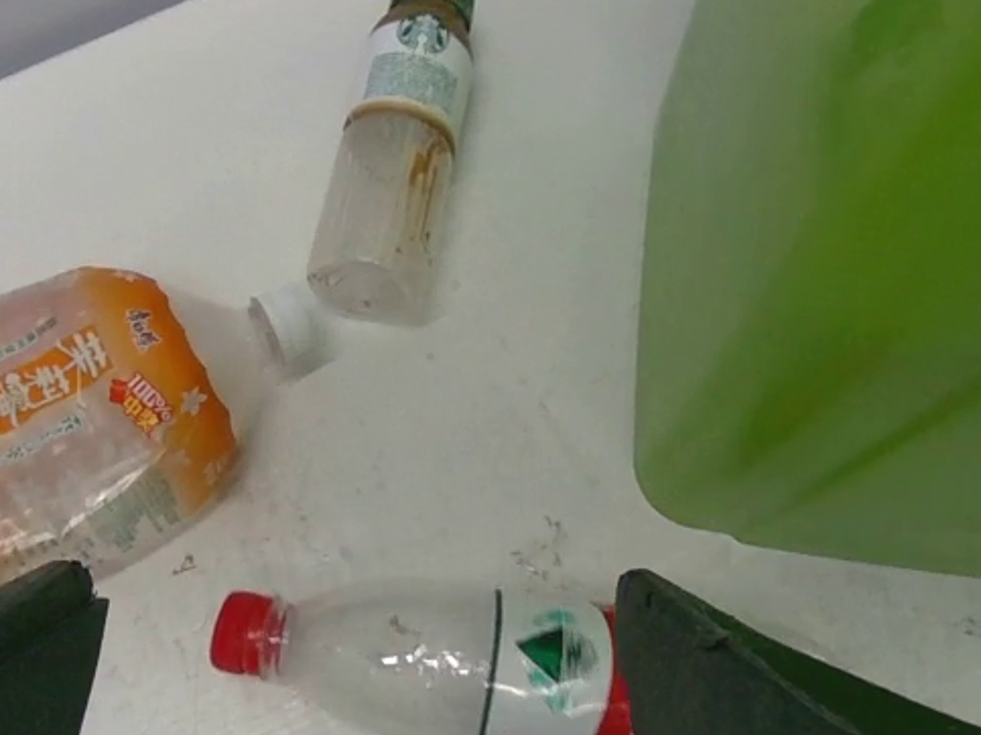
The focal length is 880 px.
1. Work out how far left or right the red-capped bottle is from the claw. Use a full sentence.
The side-to-side move that centers the gripper on the red-capped bottle is 3.7 centimetres to the right.
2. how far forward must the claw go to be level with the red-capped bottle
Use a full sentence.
Looking down the gripper's axis, the fingertips are behind the red-capped bottle by 6.5 centimetres.
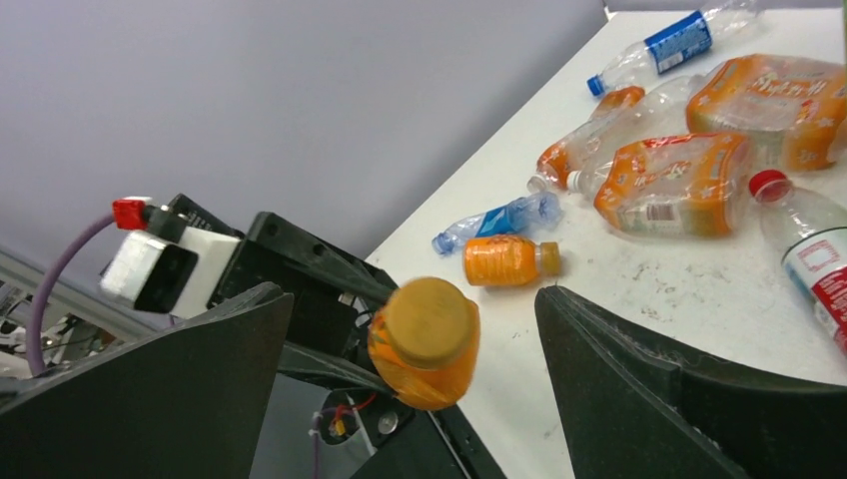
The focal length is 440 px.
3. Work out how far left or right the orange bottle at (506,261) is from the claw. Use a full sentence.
The side-to-side move that centers the gripper on the orange bottle at (506,261) is 11.1 centimetres to the right.
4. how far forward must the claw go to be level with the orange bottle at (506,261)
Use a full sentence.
Looking down the gripper's axis, the fingertips are behind the orange bottle at (506,261) by 24.4 centimetres.
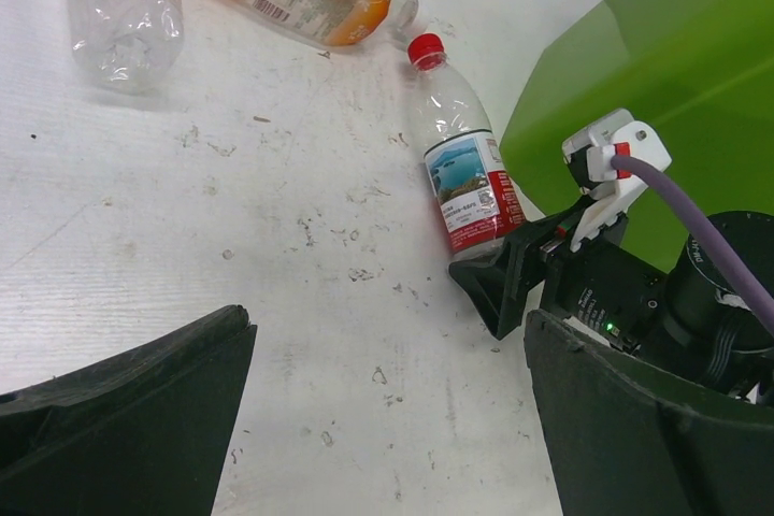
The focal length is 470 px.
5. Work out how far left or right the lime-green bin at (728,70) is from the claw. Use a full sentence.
The side-to-side move that centers the gripper on the lime-green bin is 22.2 centimetres to the right.
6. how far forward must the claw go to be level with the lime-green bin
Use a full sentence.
Looking down the gripper's axis, the fingertips are behind the lime-green bin by 21.7 centimetres.
